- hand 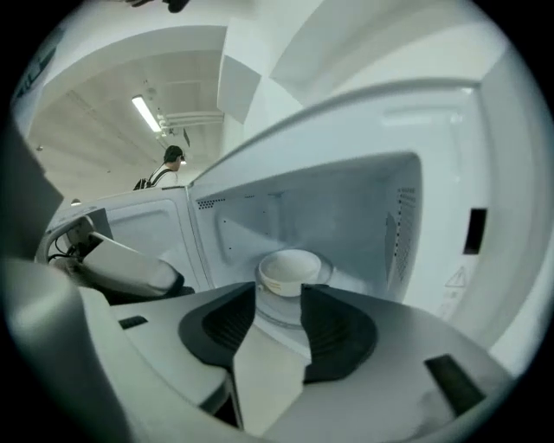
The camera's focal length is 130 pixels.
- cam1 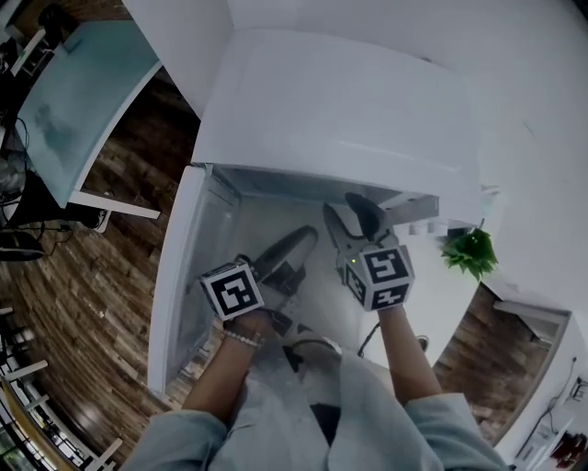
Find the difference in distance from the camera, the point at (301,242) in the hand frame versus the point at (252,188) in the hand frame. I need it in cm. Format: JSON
{"answer_cm": 25.5}

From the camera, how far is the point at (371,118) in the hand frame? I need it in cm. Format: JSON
{"answer_cm": 4.4}

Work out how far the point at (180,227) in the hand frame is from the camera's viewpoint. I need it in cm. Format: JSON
{"answer_cm": 20.1}

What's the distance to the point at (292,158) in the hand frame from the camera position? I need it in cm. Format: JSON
{"answer_cm": 7.7}

